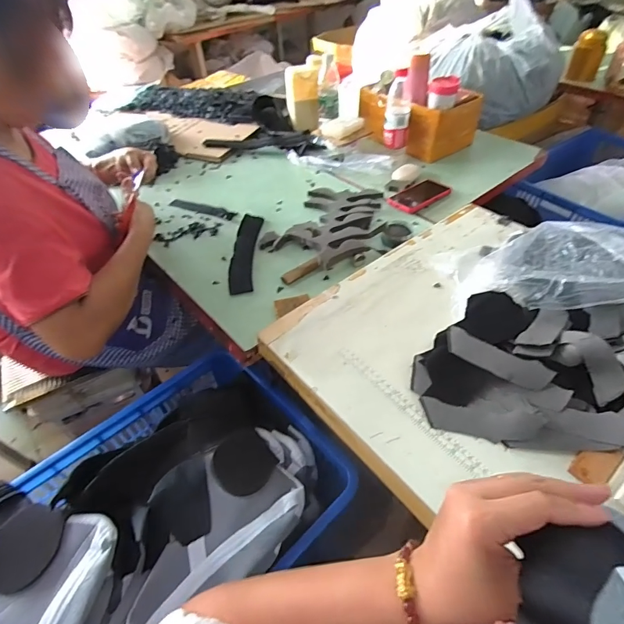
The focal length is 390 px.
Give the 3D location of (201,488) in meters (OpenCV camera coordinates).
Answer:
(-0.165, 0.264, 0.583)

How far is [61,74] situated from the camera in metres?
0.620

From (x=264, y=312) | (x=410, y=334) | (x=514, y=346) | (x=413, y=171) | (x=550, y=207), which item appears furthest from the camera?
(x=550, y=207)

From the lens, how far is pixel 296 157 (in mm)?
1119

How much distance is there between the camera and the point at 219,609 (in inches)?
12.59

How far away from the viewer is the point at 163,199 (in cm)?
102.4

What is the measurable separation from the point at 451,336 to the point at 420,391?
3.57 inches

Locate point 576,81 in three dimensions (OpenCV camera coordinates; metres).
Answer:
(1.072, -0.935, 1.584)

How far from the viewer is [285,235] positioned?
2.766 ft

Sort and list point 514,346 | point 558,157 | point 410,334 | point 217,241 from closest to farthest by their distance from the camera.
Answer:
point 514,346 < point 410,334 < point 217,241 < point 558,157

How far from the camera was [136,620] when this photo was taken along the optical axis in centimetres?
48.0

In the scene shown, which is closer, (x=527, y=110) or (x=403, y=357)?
(x=403, y=357)

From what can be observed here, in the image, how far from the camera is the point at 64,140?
126.3 cm

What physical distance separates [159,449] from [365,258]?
504 mm

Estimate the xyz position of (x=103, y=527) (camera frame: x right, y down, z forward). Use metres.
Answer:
(-0.283, 0.292, 0.530)

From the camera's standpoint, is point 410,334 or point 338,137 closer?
point 410,334

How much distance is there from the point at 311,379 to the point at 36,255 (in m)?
0.433

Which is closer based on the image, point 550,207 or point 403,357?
point 403,357

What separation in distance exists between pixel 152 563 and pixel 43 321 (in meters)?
0.369

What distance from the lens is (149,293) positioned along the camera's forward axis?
85.0 centimetres

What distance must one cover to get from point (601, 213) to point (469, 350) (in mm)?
936

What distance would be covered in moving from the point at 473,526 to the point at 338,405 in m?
0.270

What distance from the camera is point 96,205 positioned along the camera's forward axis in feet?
2.452
